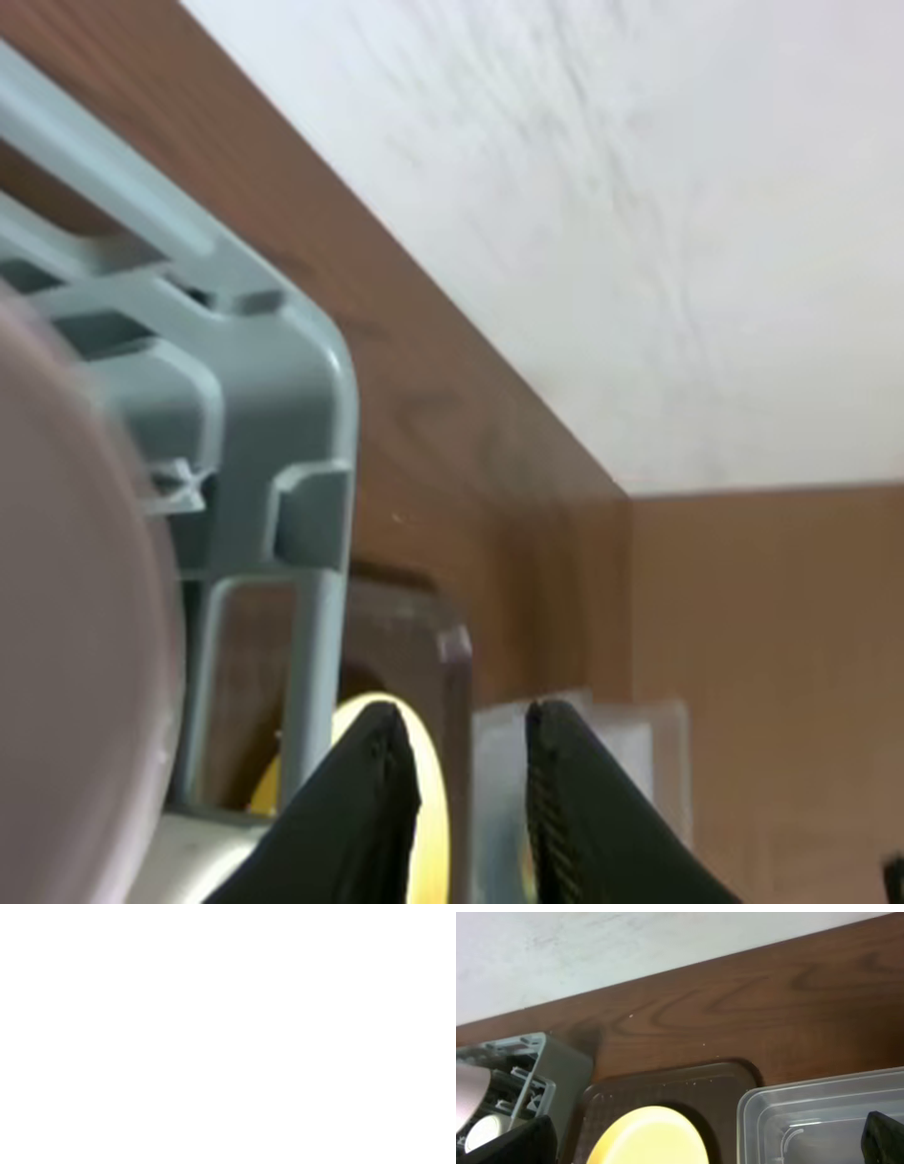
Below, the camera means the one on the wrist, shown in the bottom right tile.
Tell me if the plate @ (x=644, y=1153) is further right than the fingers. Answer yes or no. No
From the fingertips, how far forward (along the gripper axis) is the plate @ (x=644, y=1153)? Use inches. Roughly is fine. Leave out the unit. 9
